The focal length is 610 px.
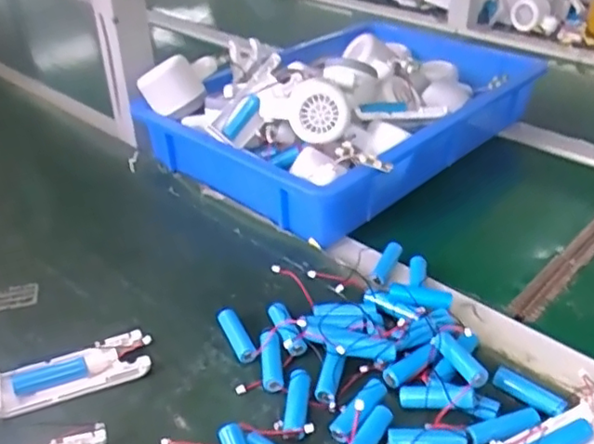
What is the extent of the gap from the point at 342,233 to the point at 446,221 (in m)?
0.186

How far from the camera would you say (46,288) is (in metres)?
0.533

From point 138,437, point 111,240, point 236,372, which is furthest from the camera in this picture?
point 111,240

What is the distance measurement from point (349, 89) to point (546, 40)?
0.605m

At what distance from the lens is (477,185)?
72.8cm

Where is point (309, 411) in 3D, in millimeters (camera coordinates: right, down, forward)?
(8, 130, 413)

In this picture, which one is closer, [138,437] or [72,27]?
[138,437]

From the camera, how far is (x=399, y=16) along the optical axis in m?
1.225

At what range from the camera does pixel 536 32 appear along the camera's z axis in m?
1.087

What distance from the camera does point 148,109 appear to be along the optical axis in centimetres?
63.6

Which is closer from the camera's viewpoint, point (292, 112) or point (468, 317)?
point (468, 317)

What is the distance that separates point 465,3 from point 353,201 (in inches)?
27.94

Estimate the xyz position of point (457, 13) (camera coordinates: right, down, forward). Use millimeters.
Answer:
(291, -378, 1105)

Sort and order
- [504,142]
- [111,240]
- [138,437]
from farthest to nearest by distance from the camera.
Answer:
[504,142]
[111,240]
[138,437]

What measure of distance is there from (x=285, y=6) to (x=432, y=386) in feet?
4.425

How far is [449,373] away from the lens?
1.377 ft

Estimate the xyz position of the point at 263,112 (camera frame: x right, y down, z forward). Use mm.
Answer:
(-32, -105, 588)

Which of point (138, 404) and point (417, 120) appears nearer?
point (138, 404)

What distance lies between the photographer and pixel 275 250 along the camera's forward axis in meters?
0.549

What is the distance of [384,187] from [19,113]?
0.557 meters

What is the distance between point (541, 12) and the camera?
1070mm

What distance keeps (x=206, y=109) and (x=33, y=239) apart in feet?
0.681

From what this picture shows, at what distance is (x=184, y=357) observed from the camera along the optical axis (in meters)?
0.461
